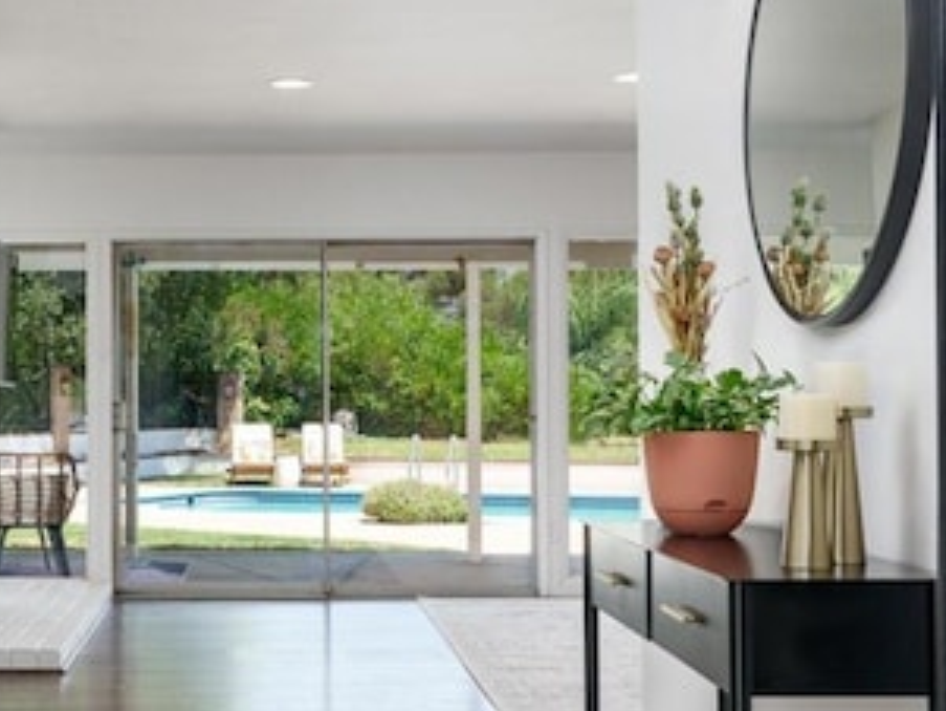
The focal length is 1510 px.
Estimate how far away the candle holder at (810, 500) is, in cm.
220.3
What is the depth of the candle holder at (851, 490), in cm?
220.1
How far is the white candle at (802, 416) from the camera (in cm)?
219.1
